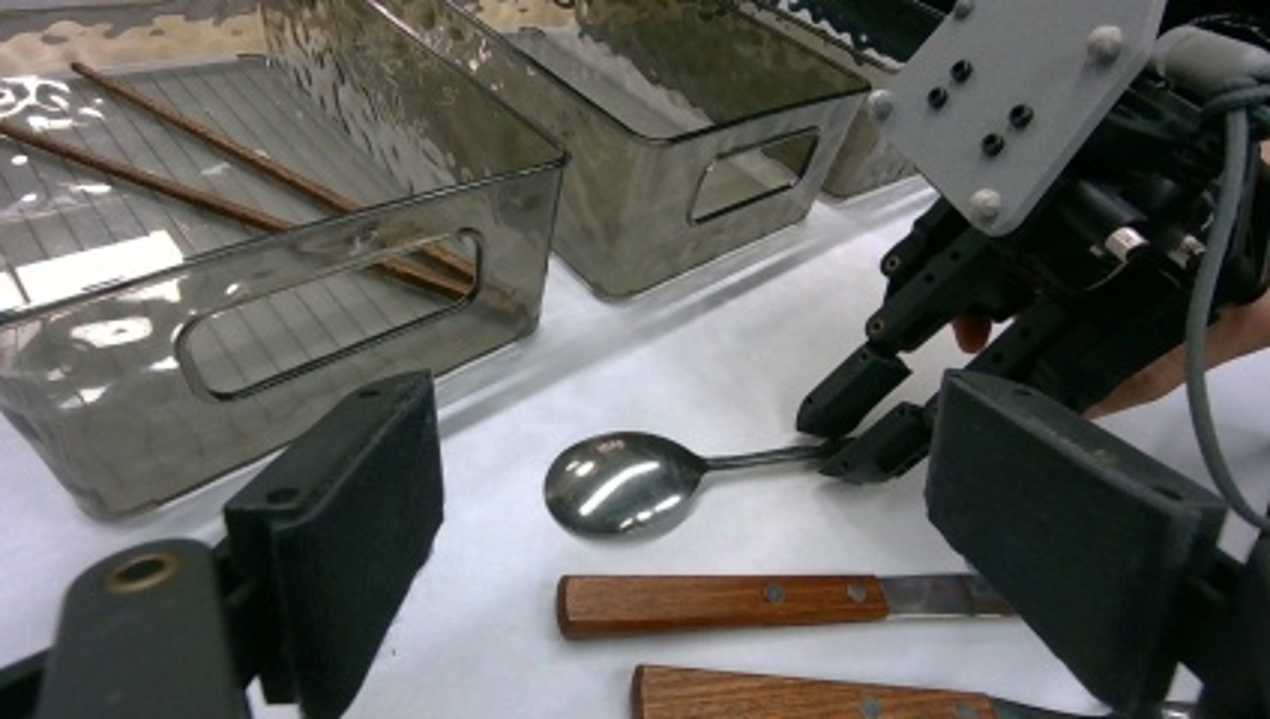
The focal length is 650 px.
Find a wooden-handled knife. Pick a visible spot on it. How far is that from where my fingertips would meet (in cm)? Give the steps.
Where the fingertips would meet: pixel (693, 397), depth ≈ 11.2 cm
Wooden-handled knife: pixel (606, 606), depth ≈ 17.5 cm
Ahead = object depth - fingertip depth = 17.5 - 11.2 = 6.3 cm
Right of the fingertips ≈ -1.7 cm
Down from the fingertips ≈ 6.0 cm
Straight-line distance = √(ahead² + right² + down²) = √(6.3² + (-1.7)² + 6.0²) = 8.9 cm
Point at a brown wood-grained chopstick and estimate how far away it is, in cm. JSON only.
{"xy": [441, 286], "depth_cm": 25.0}
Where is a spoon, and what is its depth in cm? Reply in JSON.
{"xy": [624, 477], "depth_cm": 21.2}
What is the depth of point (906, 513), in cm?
22.9
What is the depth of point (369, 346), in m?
0.193
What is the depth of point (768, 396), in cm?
25.7
